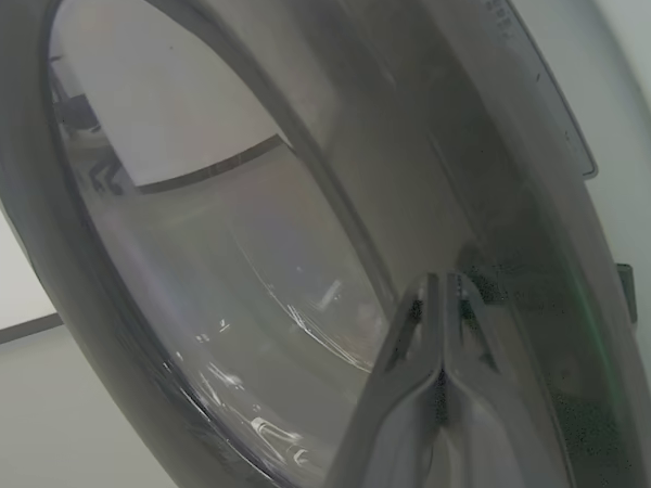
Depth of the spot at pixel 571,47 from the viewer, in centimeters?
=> 14.1
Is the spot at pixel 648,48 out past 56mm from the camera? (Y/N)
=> Y
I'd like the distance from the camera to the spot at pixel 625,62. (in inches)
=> 5.3
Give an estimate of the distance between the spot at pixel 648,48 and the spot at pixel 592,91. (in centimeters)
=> 1.9
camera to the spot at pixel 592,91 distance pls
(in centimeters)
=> 14.2
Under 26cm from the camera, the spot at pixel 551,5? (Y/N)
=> Y
